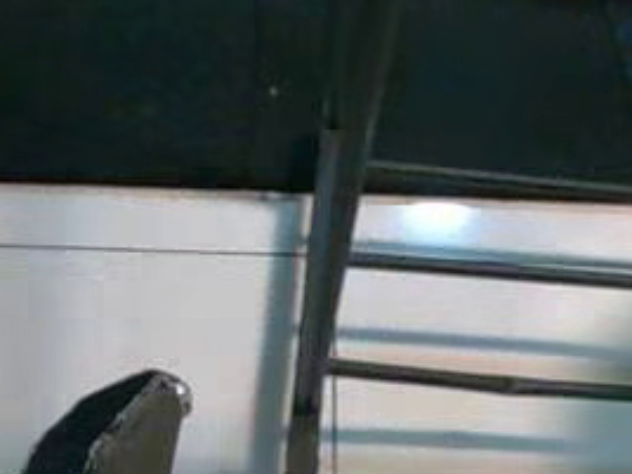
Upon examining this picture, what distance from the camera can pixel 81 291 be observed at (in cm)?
88.8

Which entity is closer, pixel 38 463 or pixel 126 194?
pixel 38 463

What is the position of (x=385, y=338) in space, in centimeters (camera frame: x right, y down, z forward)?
(6.4, 9.2, 87.2)

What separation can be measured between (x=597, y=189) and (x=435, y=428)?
321 mm

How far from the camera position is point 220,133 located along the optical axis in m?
1.021

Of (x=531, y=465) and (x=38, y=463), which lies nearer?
(x=38, y=463)

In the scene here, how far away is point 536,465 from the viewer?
806 mm

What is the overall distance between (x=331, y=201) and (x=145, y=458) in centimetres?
50.2

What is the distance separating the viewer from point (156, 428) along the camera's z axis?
0.107 m

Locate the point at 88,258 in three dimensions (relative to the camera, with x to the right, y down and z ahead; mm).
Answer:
(-206, 20, 909)

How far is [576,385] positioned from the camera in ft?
2.681

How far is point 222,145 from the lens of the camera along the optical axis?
101.2 centimetres

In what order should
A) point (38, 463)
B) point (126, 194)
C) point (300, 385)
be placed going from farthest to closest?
point (126, 194)
point (300, 385)
point (38, 463)

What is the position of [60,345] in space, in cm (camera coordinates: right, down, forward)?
(-21.9, 9.4, 85.6)

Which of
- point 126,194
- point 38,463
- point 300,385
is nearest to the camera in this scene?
point 38,463

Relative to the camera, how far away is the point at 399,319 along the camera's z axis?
0.884m

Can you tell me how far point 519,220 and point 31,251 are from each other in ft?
1.537

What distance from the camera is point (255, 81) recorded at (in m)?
1.067

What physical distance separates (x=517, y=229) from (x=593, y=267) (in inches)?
3.30

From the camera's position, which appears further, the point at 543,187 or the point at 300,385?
the point at 543,187

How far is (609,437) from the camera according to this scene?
82.4 centimetres

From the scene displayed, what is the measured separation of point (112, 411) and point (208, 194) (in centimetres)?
87.1

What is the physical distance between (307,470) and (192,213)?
1.051ft
